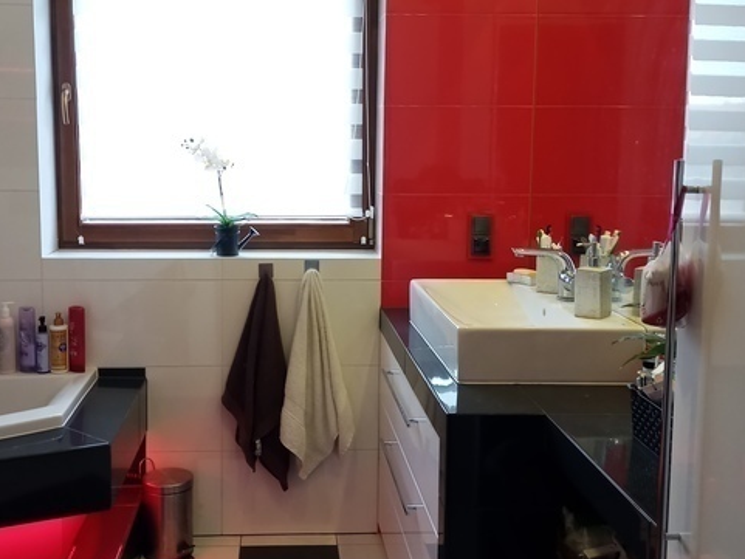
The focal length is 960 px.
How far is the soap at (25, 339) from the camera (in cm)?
320.1
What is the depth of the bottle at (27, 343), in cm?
320.1
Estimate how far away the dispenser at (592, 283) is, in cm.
240.7
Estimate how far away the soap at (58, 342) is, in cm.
317.1
